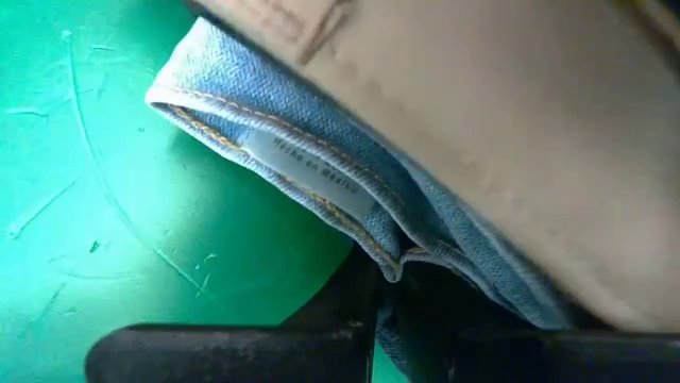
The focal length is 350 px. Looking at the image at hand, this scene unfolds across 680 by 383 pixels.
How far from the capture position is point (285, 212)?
0.093m

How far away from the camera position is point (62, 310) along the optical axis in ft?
0.244

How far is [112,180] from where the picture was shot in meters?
0.081

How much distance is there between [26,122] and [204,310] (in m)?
0.058

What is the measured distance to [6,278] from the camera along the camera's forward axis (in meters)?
0.072

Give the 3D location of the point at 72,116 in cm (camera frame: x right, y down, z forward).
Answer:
(-6.3, -1.8, 8.0)

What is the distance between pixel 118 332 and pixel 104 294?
52 mm

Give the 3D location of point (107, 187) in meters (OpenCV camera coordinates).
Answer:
(-0.055, -0.002, 0.080)

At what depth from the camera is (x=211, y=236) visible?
8.6 cm

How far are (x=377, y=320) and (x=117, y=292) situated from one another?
63 mm

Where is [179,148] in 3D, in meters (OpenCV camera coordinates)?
(-0.041, -0.012, 0.086)

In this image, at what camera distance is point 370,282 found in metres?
0.075

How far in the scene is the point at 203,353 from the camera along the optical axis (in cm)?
3.6

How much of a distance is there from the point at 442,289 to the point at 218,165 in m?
0.062

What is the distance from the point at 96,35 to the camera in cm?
8.3

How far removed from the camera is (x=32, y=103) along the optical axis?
7.7 centimetres

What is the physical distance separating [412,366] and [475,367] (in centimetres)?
3.6
